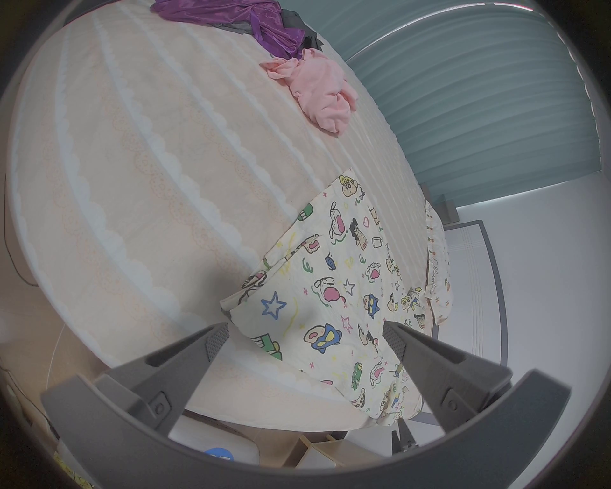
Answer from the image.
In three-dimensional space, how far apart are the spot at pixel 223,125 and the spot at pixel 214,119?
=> 1.3 cm.
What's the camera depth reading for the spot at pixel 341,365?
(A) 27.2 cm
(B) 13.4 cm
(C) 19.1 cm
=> (C)
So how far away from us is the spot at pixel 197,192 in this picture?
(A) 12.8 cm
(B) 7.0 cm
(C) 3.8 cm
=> (A)
